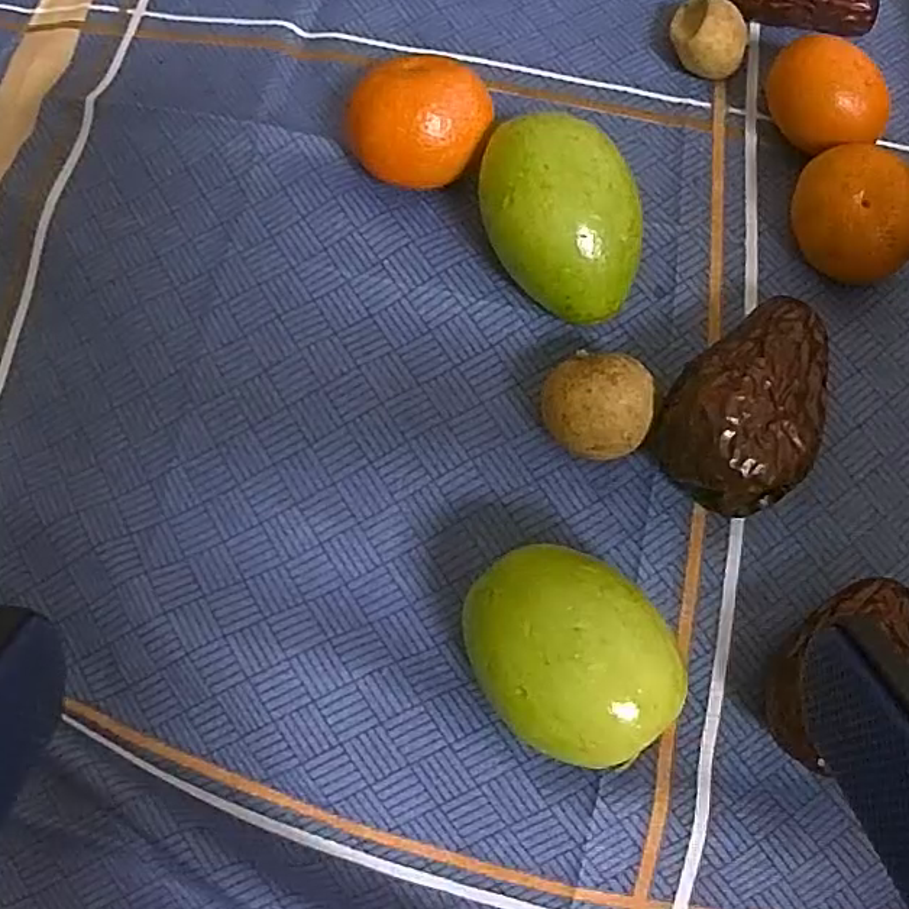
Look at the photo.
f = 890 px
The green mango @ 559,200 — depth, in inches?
7.6
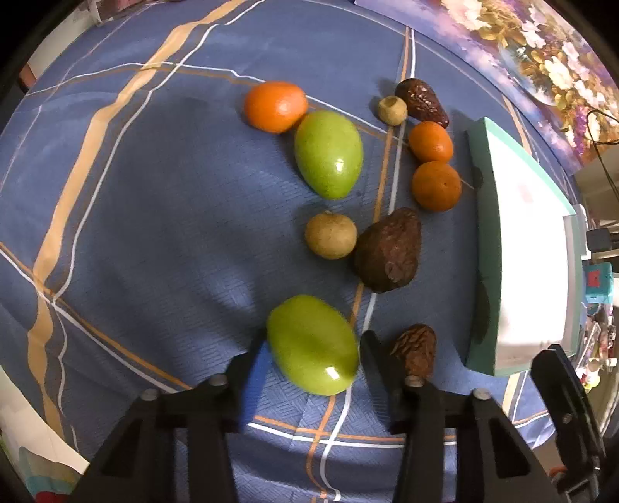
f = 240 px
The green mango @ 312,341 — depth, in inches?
3.6
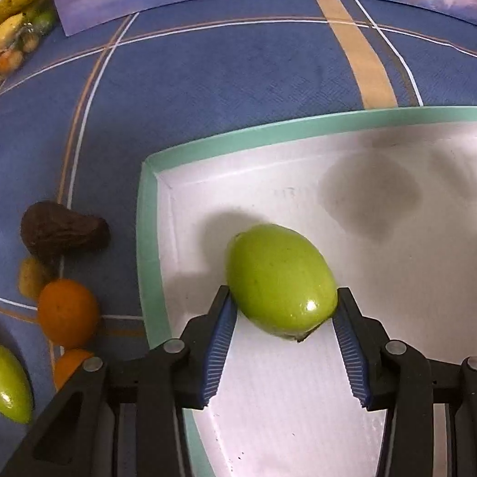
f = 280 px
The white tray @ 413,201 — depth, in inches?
5.6
